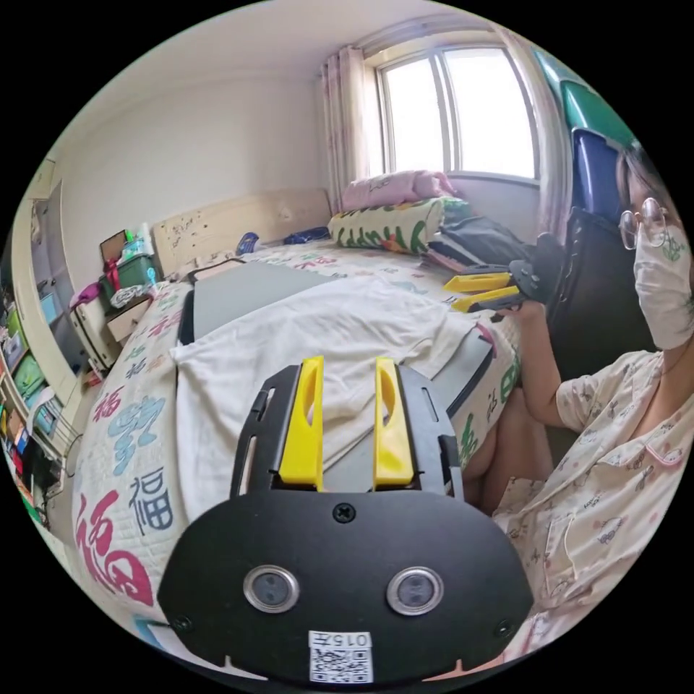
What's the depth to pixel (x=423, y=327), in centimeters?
Its depth is about 36.4 centimeters.
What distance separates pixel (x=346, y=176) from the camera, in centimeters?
I'd estimate 165.9 centimeters.
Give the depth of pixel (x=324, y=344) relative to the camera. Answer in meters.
Close to 0.325 meters.
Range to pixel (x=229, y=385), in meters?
It's about 0.279 meters away.
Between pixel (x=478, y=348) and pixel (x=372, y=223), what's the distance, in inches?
I'd say 46.2 inches.
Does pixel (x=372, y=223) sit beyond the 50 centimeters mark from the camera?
Yes.
